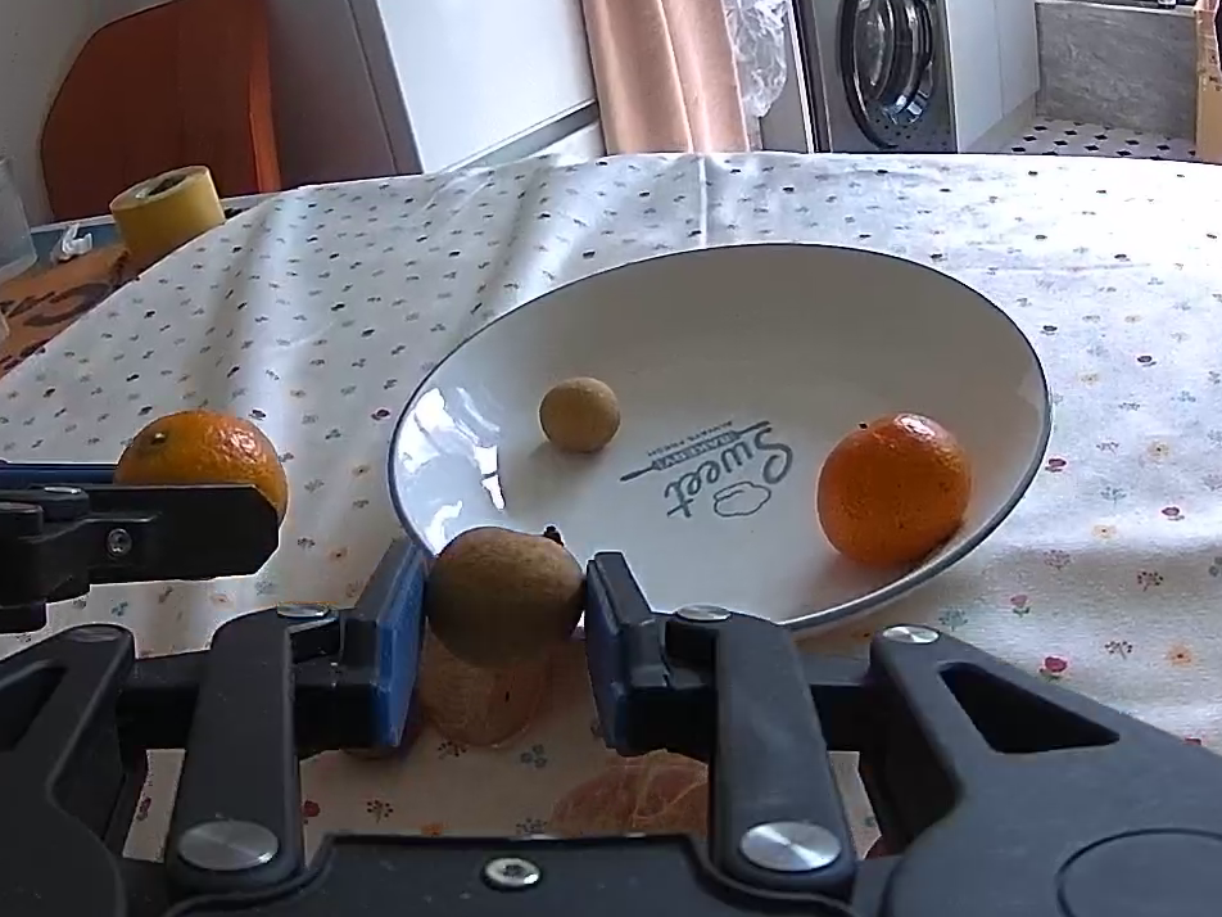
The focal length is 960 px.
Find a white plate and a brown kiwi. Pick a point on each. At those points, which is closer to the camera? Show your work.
White plate: pixel (742, 357), depth ~ 35.7 cm
Brown kiwi: pixel (499, 590), depth ~ 12.8 cm
Depths: 12.8 < 35.7
Closer to the camera: brown kiwi
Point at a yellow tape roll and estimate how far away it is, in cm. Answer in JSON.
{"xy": [164, 212], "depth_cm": 65.9}
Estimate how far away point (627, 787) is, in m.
0.199
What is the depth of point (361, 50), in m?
1.151
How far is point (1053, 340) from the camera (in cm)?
33.5
